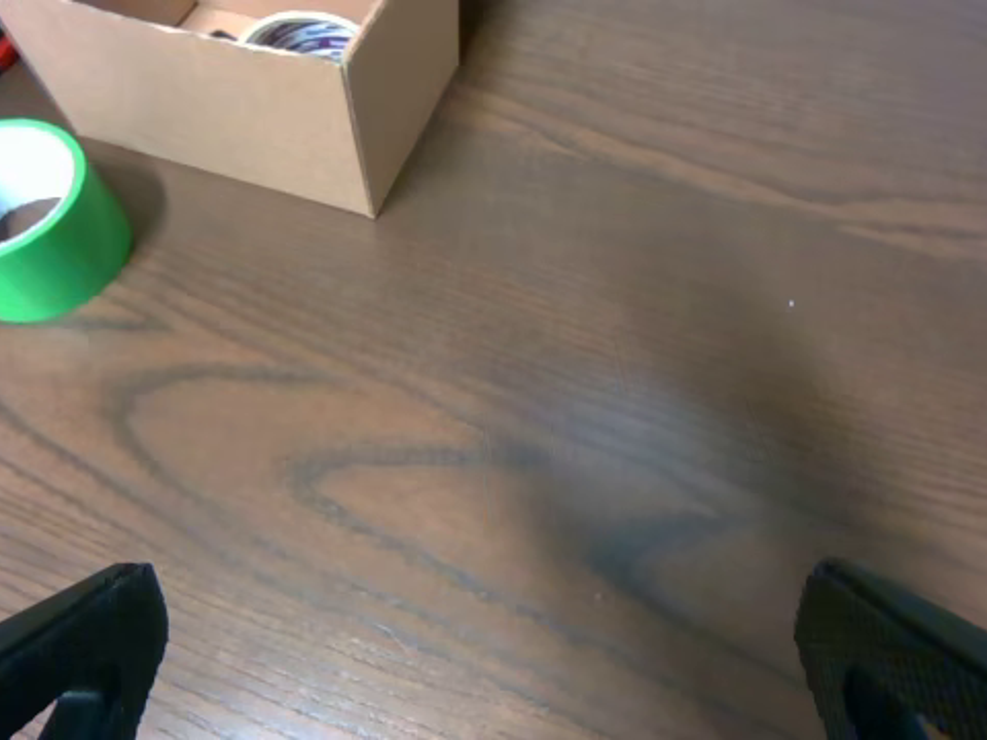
How far apart sideways are the gripper tips and the green roll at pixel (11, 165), and in what direction?
Answer: 0.242 metres left
How far is the green roll beyond where the jaws currently end, along the gripper axis?
Answer: 0.280 metres
